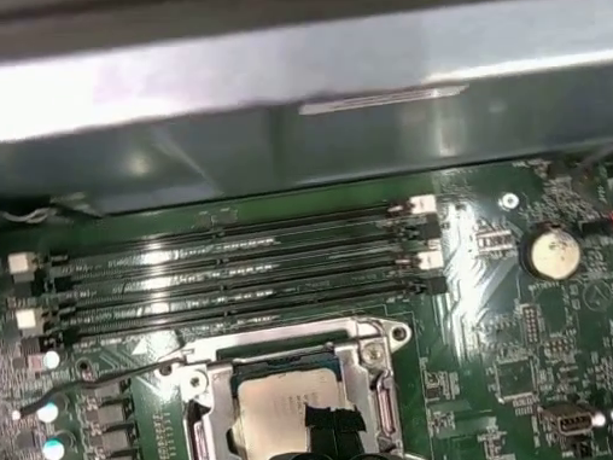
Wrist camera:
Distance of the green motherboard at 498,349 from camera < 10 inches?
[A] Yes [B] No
A
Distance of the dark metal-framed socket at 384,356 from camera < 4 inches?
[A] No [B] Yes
A
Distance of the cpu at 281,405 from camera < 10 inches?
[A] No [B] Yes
B
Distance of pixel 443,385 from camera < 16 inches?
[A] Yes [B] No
A
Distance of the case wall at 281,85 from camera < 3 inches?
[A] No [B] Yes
B
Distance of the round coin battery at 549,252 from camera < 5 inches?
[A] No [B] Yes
A
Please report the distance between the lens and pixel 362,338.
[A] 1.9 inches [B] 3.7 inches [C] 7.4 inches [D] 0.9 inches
C
